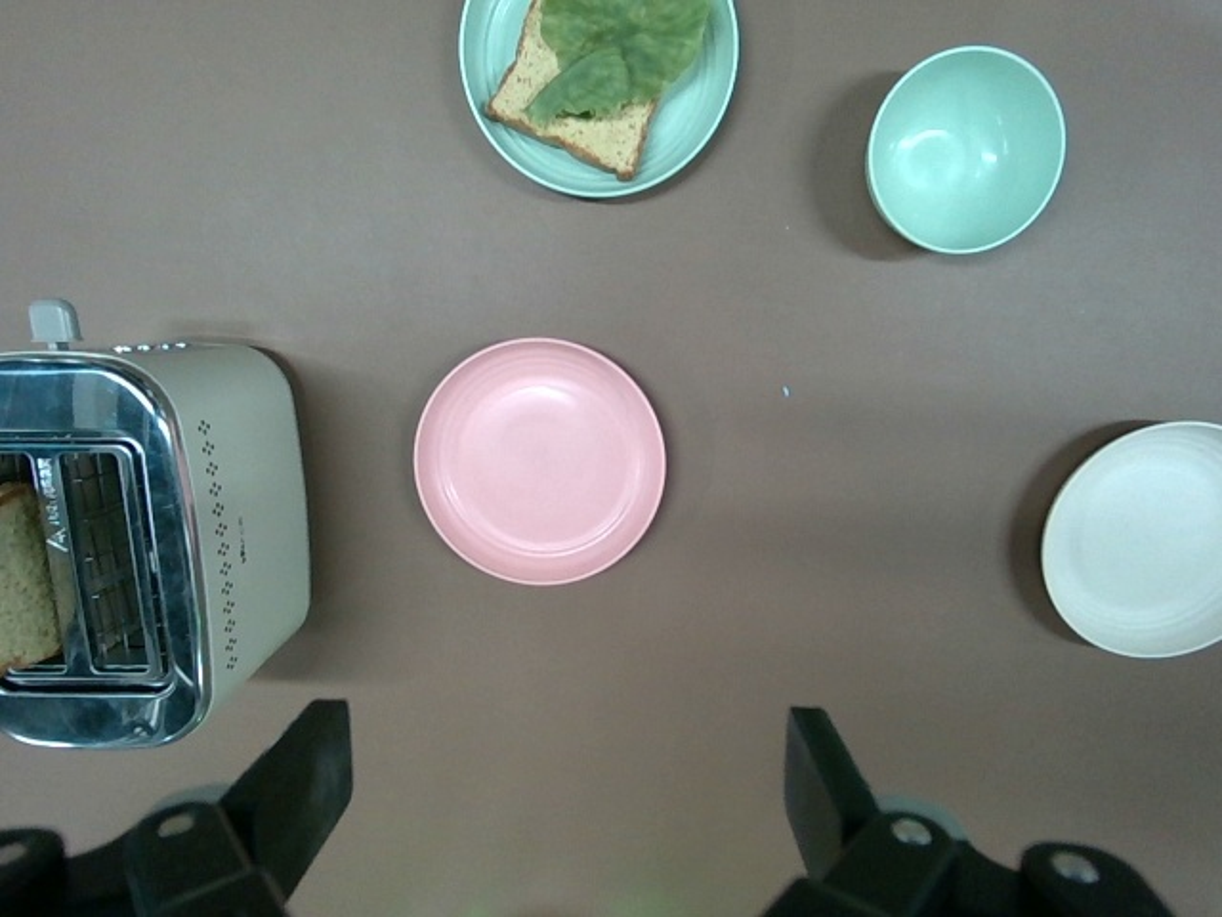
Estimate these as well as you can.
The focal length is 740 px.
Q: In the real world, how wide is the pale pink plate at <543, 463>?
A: 20.1 centimeters.
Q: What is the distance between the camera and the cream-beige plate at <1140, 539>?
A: 59.5 centimeters.
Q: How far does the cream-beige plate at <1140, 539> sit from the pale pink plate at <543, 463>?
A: 48.9 centimeters.
